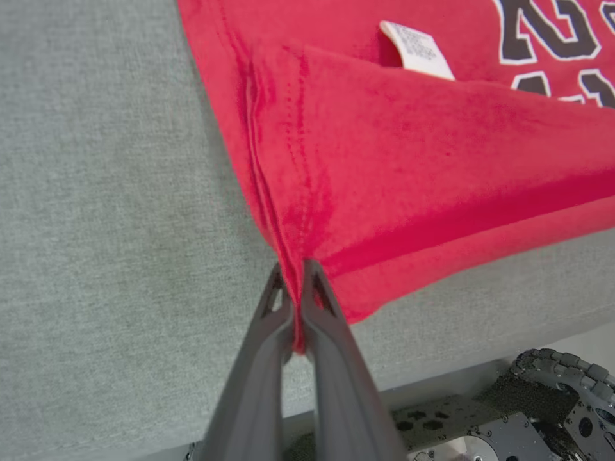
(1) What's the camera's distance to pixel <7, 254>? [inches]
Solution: Close to 4.0 in.
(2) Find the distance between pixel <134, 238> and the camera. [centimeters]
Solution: It's about 11.1 cm away.
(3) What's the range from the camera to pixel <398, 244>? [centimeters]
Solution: Maybe 12.7 cm.
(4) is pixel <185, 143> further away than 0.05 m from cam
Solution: yes
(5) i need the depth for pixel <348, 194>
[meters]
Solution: 0.120 m from the camera.
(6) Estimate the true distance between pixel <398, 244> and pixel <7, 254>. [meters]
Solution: Around 0.142 m.
